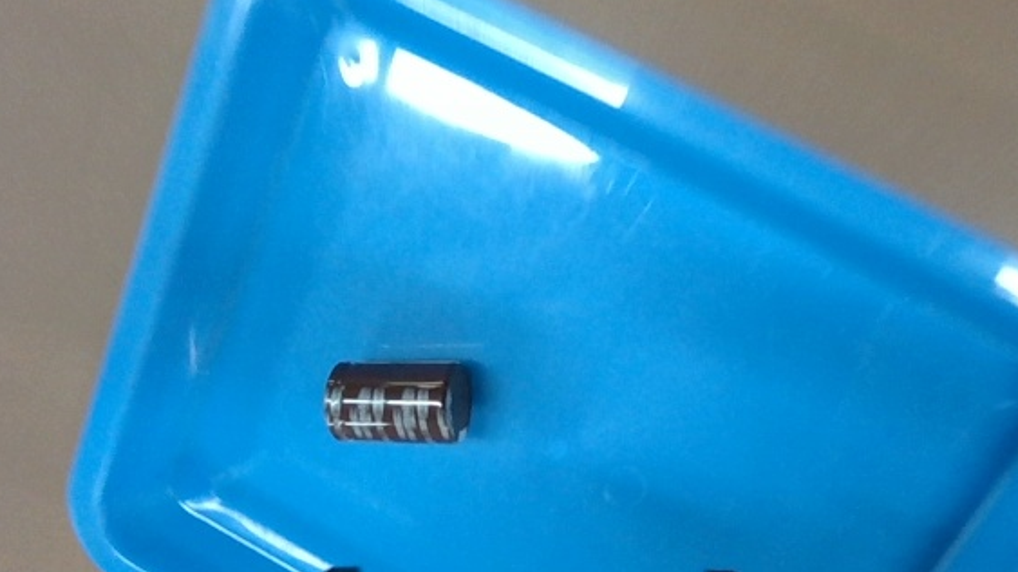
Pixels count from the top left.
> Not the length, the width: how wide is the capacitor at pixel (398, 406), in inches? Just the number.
1.1
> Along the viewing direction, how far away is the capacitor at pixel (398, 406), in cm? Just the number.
23.8
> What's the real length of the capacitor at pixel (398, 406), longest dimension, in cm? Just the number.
5.1
